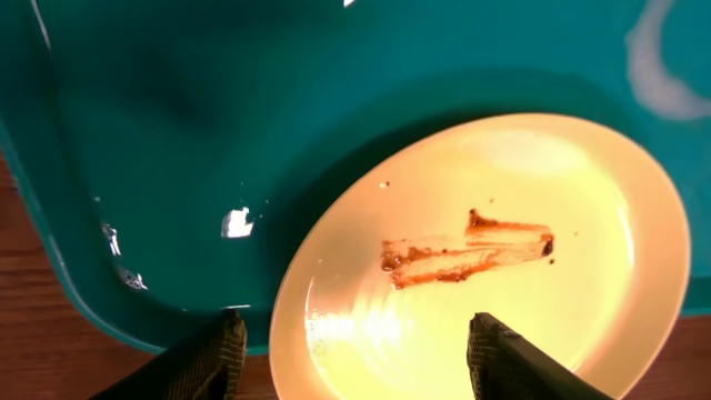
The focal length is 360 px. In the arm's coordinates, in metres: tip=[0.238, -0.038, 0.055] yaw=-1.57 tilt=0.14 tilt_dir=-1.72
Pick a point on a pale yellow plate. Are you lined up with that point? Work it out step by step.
Pale yellow plate: pixel (539, 168)
Where the gripper would land: (337, 227)
Gap right in the image ≈ 0.083 m
Gap up in the image ≈ 0.020 m
Image right, in the arm's axes = (cos(yaw), sin(yaw)) = (cos(-1.57), sin(-1.57)) = (0.001, -1.000)
Image up, in the arm's axes = (-sin(yaw), cos(yaw)) = (1.000, 0.001)
Move = gap right × image right + gap up × image up = 0.083 × (0.001, -1.000) + 0.020 × (1.000, 0.001) = (0.020, -0.083) m
Goal = tip + move = (0.238, -0.038) + (0.020, -0.083) = (0.258, -0.121) m
Distance to move = √(0.020² + (-0.083)²) = 0.085 m
Lined up (within 0.02 m)? 0.085 ≥ 0.02, so no
